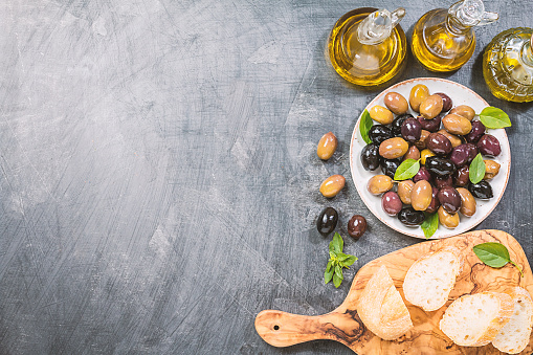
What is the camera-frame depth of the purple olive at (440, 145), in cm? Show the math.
Edges: (428, 136), (450, 152)
Real span across the line of sight ≈ 2.7 cm
Span in the image = √((450 - 428)² + (152 - 136)²) = 27 px
Focal length ≈ 660 px
Depth = focal length × real span / span in the image = 660 × 2.7 / 27 = 66.0 cm
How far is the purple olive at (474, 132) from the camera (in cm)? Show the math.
Edges: (479, 120), (469, 142)
Real span across the line of sight ≈ 2.4 cm
Span in the image = √((479 - 469)² + (142 - 120)²) = 24 px
Depth = focal length × real span / span in the image = 660 × 2.4 / 24 = 66.0 cm
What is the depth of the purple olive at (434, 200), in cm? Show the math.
Edges: (437, 188), (429, 213)
Real span across the line of sight ≈ 2.6 cm
Span in the image = √((437 - 429)² + (213 - 188)²) = 26 px
Depth = focal length × real span / span in the image = 660 × 2.6 / 26 = 66.0 cm
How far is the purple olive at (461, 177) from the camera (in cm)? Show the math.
Edges: (465, 165), (465, 187)
Real span across the line of sight ≈ 2.2 cm
Span in the image = 187 - 165 = 22 px
Depth = focal length × real span / span in the image = 660 × 2.2 / 22 = 66.0 cm
